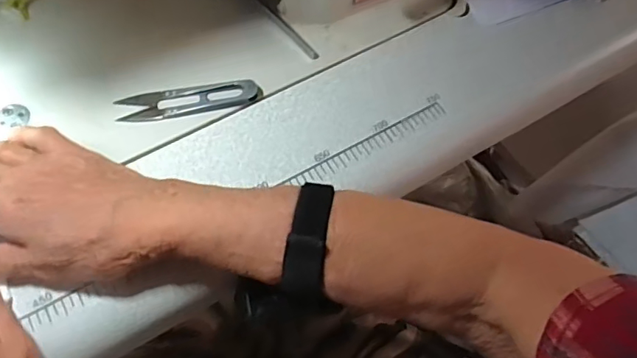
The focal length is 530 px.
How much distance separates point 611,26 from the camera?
17.02 inches

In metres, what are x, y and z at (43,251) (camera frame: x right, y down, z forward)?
(-0.154, 0.041, 0.297)

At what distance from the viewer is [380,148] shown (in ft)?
1.247

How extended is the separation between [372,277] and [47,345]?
0.642ft

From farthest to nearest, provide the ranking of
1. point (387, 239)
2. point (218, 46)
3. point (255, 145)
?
1. point (218, 46)
2. point (255, 145)
3. point (387, 239)

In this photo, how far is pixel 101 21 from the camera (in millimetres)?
414

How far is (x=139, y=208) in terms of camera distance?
0.297m

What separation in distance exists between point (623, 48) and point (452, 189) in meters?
0.547

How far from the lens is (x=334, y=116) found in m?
0.390

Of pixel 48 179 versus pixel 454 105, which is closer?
pixel 48 179

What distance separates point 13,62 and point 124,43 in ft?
0.263

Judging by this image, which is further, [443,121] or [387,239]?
[443,121]

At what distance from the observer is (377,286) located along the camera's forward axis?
304 millimetres

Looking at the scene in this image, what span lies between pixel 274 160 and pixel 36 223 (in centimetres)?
15.2

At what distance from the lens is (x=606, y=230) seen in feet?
1.921

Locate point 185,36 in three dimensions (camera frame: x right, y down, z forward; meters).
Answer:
(-0.105, -0.113, 0.419)

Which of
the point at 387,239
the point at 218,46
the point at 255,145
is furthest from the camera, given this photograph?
the point at 218,46

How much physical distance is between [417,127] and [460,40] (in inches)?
3.54

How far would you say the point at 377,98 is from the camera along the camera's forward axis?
1.308 ft

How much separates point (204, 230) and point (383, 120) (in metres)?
0.163

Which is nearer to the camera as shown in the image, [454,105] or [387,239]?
[387,239]

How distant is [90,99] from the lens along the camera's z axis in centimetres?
38.5

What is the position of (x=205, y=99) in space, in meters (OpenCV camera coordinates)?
(-0.082, -0.058, 0.386)
